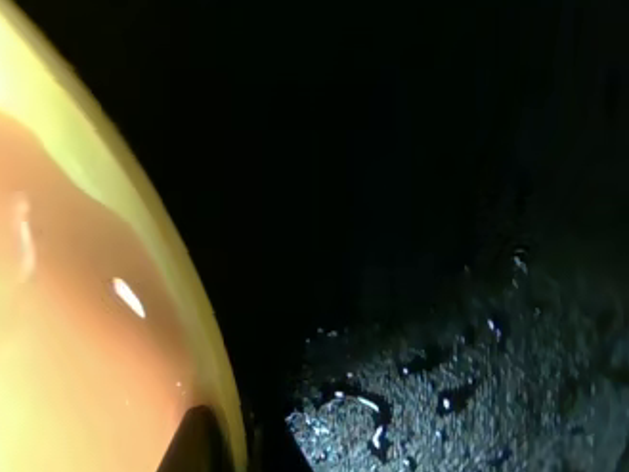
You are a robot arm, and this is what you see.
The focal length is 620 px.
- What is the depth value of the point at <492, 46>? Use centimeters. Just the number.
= 8.1
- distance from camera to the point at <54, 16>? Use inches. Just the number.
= 2.9
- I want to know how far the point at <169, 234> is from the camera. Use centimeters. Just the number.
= 8.4
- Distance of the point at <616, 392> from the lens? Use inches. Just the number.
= 3.9
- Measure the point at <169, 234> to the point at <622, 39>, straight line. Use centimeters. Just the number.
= 6.1
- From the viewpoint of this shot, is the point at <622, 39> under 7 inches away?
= yes
